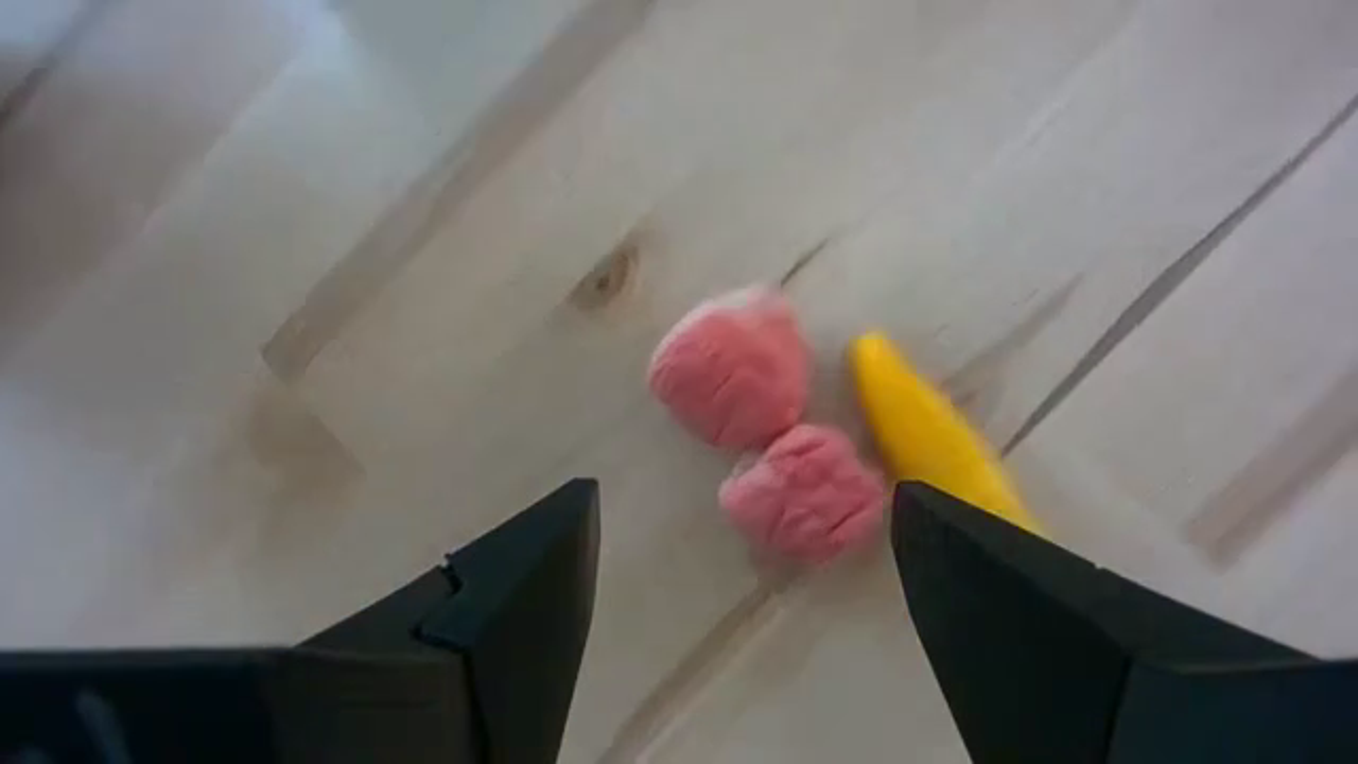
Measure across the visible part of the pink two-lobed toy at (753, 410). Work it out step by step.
True size: about 5.0 cm
Opposite edges: (700, 307), (830, 558)
Size in the image = sqrt((830 - 700)^2 + (558 - 307)^2) = 283 px
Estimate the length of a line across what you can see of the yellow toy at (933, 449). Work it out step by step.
True size: about 1.7 cm
Opposite edges: (900, 481), (966, 419)
Size in the image = sqrt((966 - 900)^2 + (481 - 419)^2) = 91 px
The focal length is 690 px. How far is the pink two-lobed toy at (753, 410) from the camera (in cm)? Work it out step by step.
Distance from the camera = focal length * true size / size in the image = 690 * 5.0 / 283 = 12.2 cm
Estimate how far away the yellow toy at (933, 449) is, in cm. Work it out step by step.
Distance from the camera = focal length * true size / size in the image = 690 * 1.7 / 91 = 12.9 cm
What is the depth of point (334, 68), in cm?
15.5
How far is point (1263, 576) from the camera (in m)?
0.133
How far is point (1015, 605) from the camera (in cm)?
7.3
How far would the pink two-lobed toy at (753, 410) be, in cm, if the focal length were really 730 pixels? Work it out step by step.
Distance from the camera = focal length * true size / size in the image = 730 * 5.0 / 283 = 12.9 cm
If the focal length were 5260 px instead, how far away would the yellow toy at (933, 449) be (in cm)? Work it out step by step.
Distance from the camera = focal length * true size / size in the image = 5260 * 1.7 / 91 = 98.3 cm
